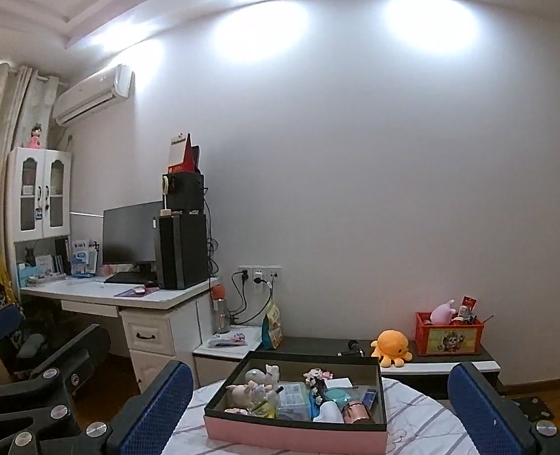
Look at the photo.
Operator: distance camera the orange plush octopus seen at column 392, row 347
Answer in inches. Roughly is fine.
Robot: Looks like 47 in.
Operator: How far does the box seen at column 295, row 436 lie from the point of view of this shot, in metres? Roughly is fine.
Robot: That's 0.36 m.
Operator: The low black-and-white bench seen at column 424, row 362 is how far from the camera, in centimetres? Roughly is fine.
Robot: Approximately 118 cm.
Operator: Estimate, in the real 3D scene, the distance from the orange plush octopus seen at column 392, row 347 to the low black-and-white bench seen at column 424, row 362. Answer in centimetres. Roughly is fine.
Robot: It's about 18 cm.
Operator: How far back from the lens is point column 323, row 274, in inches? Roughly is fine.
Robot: About 62 in.
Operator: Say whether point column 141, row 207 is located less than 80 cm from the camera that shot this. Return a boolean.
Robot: false
